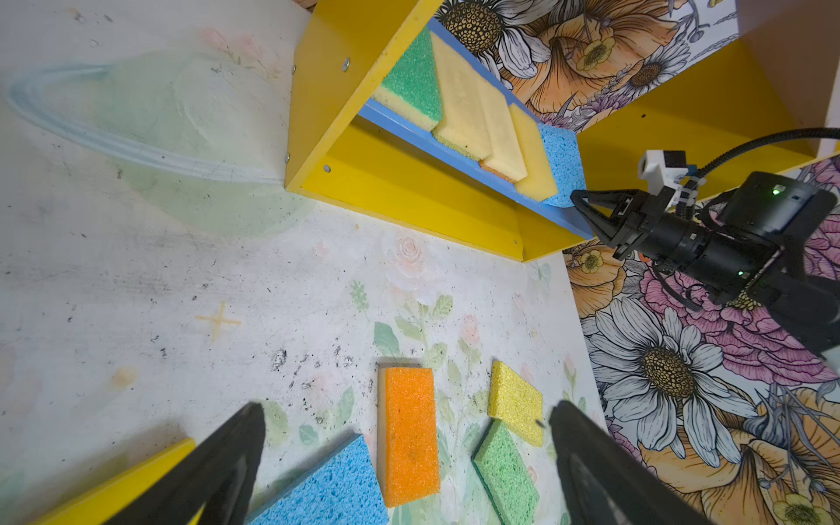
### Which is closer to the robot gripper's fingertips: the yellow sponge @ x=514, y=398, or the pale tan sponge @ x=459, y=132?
pale tan sponge

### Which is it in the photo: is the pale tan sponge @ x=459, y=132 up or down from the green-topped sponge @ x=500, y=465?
up

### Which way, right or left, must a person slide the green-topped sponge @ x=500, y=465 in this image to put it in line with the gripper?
left

